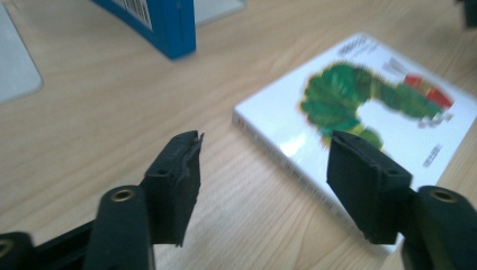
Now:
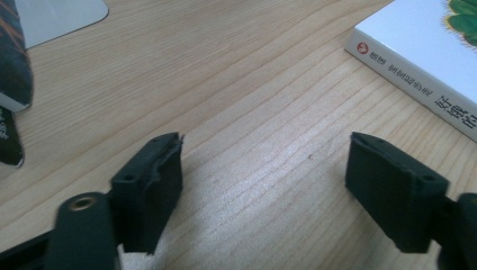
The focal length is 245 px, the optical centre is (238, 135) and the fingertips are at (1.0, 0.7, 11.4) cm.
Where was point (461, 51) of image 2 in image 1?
[304, 127]
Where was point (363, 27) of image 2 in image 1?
[240, 107]
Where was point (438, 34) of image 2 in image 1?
[291, 114]
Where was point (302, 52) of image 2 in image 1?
[200, 122]
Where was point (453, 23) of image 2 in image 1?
[303, 106]
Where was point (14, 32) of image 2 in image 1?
out of view
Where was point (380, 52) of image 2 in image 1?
[251, 127]
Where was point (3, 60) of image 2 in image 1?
out of view
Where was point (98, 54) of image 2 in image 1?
[28, 124]
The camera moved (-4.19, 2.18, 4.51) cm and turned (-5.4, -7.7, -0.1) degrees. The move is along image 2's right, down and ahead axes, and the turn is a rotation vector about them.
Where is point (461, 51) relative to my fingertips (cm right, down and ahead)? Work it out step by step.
Same point in image 1: (304, 127)
Lens distortion: small
Corrected for the turn = (304, 127) rotated by (5.4, 7.7, 0.1) degrees = (342, 103)
Shift in x = 342 - 461 = -119 px
Pixels from centre = 342 - 238 = 104 px
Depth = (focal length * move right - pixels from centre * move ahead) / shift = (245 * (-4.19) - 104 * 4.51) / (-119) = (-1026.55 - 469.04) / (-119) = -1495.59 / (-119) = 12.6 cm
Right of the camera ~ 11.6 cm
Down from the camera ~ -4.4 cm
From the fingertips = (right, down, depth) - fingertips = (11.6, -4.4, 12.6) - (1.0, 0.7, 11.4) = (10.6, -5.1, 1.2) cm
Is that point where the fingertips would close? no
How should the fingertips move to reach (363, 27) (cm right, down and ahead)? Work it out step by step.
Same point in image 1: (240, 107)
Lens distortion: small
Corrected for the turn = (240, 107) rotated by (5.4, 7.7, 0.1) degrees = (274, 83)
Shift in x = 274 - 363 = -89 px
Pixels from centre = 274 - 238 = 36 px
Depth = (focal length * move right - pixels from centre * move ahead) / shift = (245 * (-4.19) - 36 * 4.51) / (-89) = (-1026.55 - 162.36) / (-89) = -1188.91 / (-89) = 13.4 cm
Right of the camera = (x - centre x) * depth / focal length = (363 - 238) * 13.4 / 245 = 6.8 cm
Down from the camera = (y - centre y) * depth / focal length = (27 - 135) * 13.4 / 245 = -5.9 cm
From the fingertips = (right, down, depth) - fingertips = (6.8, -5.9, 13.4) - (1.0, 0.7, 11.4) = (5.8, -6.6, 2.0) cm
Is that point where the fingertips would close? no
